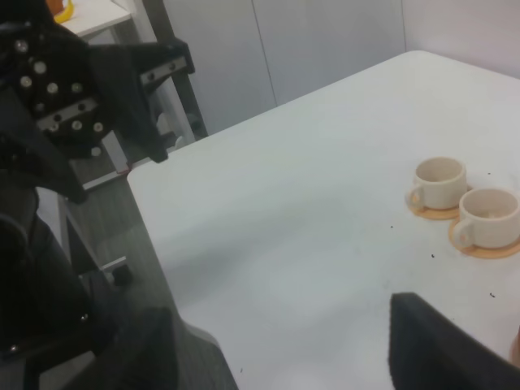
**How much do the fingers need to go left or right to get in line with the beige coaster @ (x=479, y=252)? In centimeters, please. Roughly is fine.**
21 cm to the right.

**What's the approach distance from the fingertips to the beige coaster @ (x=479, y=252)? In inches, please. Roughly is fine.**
12 in.

